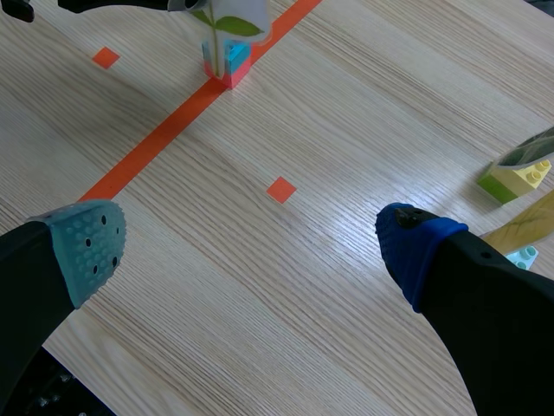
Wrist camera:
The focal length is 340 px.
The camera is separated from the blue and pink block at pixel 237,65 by 323 mm.
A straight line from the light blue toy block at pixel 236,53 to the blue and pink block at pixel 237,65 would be 15 mm long.
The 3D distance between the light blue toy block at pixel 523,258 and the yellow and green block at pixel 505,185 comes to 72 mm.
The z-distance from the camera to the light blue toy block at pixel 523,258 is 283 mm.
